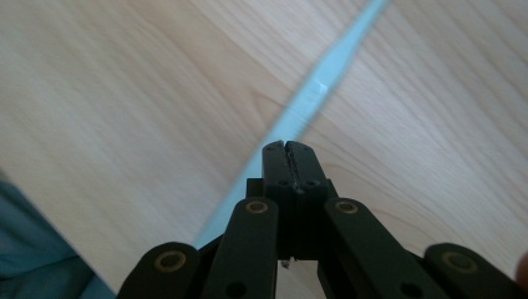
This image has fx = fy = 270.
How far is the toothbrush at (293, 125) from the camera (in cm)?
12.5
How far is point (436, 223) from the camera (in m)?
0.121
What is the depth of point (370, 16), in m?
0.119
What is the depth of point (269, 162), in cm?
8.9
